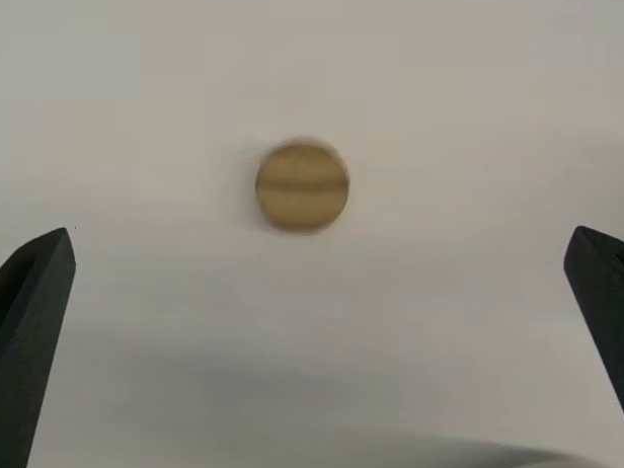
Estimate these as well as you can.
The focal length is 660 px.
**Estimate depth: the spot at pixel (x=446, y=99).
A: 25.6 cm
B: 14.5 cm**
A

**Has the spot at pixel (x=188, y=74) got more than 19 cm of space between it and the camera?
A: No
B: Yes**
B

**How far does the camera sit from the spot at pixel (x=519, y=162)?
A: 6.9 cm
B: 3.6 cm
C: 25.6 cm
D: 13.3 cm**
C

